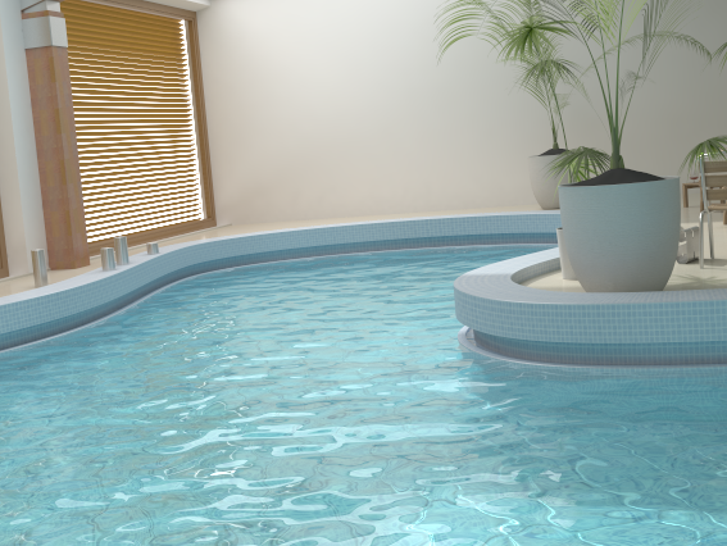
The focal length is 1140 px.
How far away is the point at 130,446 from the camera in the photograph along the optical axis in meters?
5.00

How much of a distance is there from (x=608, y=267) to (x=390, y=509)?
2.81 m

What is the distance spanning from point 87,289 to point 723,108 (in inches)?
341

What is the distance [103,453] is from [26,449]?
0.43 metres

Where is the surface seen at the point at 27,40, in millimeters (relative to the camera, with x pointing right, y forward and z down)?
(-3286, 10933, -2278)

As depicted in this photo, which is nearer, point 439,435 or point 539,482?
point 539,482

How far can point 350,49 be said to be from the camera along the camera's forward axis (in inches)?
599

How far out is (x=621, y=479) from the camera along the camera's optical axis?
4.02 metres

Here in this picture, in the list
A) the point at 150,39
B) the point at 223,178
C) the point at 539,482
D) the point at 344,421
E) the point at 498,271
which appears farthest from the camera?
the point at 223,178

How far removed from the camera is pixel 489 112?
584 inches

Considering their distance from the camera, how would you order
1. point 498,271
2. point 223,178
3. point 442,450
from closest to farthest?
point 442,450, point 498,271, point 223,178

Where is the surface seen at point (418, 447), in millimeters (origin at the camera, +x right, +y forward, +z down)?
(221, 4625, 707)

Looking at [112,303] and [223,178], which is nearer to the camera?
[112,303]

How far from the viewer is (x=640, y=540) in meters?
3.44

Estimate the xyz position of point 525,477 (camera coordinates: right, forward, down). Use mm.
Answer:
(577, 4130, 733)

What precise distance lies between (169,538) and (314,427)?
4.68 ft

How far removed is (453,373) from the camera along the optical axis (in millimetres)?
6014

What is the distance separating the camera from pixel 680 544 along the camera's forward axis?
3.39 metres

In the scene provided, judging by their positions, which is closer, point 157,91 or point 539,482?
point 539,482

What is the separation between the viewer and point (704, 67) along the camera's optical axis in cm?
1412

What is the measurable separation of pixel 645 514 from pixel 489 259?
764 centimetres

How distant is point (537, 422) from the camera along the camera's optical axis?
16.0 ft

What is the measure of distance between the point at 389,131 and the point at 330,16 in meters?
1.75
